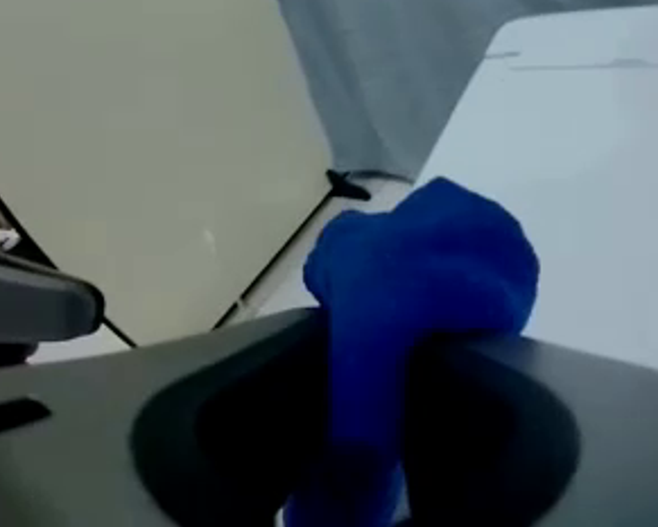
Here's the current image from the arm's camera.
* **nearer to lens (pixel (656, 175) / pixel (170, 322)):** pixel (656, 175)
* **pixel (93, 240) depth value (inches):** 25.3
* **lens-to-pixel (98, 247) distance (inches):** 25.7
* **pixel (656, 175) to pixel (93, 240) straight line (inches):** 33.3
